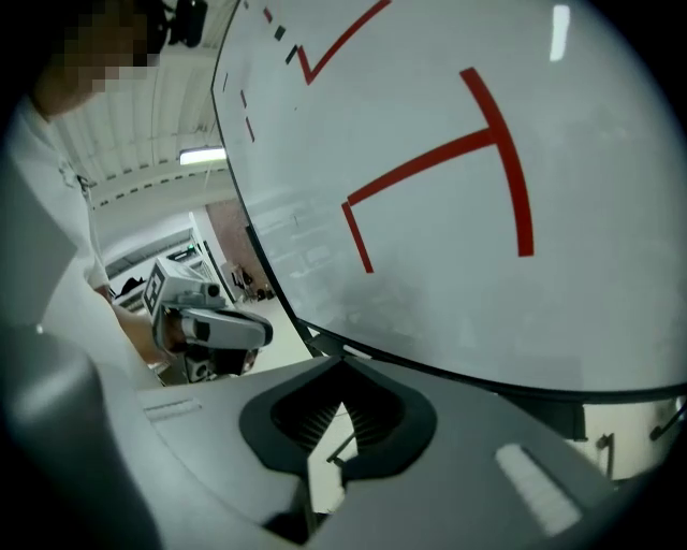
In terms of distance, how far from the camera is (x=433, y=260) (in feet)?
0.402

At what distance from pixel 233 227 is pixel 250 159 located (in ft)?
16.265

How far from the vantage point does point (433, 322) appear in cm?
14.7

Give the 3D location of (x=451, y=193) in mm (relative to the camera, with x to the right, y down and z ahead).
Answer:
(73, -54, 91)

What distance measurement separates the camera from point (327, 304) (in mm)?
292

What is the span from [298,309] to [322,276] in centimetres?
21.8

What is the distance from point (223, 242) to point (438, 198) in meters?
6.461

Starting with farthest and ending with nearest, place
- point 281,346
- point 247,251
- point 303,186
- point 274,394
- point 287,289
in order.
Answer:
point 247,251, point 281,346, point 287,289, point 303,186, point 274,394

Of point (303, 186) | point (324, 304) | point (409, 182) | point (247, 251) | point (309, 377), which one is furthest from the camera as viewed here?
point (247, 251)

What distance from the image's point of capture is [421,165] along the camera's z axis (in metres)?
0.096

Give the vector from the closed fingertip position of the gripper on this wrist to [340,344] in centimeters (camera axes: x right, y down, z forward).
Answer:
(0.1, 8.6, 19.9)

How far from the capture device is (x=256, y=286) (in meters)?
4.571

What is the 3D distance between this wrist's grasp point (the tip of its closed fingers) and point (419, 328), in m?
0.107

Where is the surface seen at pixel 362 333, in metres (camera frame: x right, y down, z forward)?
(0.030, 0.097, 0.254)

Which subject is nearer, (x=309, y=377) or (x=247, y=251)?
(x=309, y=377)

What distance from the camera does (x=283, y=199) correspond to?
0.238 meters

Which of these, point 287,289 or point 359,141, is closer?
point 359,141

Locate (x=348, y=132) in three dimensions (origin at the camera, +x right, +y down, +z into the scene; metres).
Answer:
(0.004, -0.126, 0.118)

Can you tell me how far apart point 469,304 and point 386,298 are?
8.6 centimetres

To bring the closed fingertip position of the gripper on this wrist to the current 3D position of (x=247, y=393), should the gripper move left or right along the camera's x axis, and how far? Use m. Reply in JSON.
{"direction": "left", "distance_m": 0.032}

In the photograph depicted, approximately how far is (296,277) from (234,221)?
4860 millimetres

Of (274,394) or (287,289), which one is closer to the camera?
(274,394)

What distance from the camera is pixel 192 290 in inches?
6.60

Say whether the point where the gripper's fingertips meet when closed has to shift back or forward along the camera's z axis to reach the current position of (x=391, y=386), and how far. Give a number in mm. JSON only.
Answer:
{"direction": "back", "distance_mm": 41}

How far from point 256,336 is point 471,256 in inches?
7.86

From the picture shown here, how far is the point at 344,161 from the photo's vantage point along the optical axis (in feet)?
0.447

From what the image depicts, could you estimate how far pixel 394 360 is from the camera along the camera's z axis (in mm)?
213
